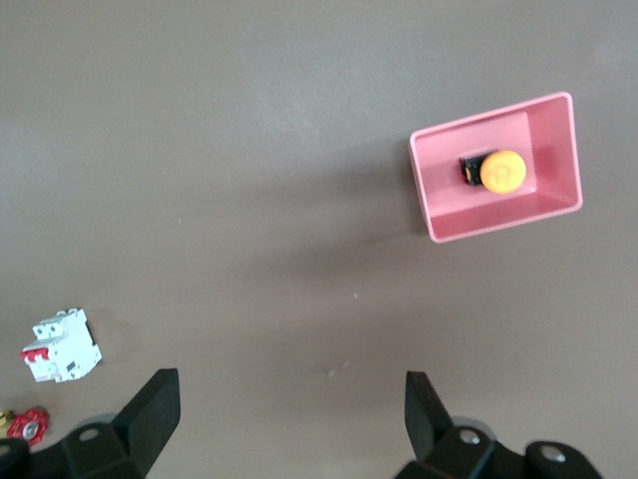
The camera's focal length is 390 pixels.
- gripper aperture needed for the yellow button at column 503, row 170?
1) 21 millimeters
2) 41 millimeters
3) 80 millimeters
- 2)
- What is the distance between the camera and the yellow button at column 503, row 170?
1) 745 millimeters
2) 346 millimeters
3) 161 millimeters
4) 75 millimeters
- 2)
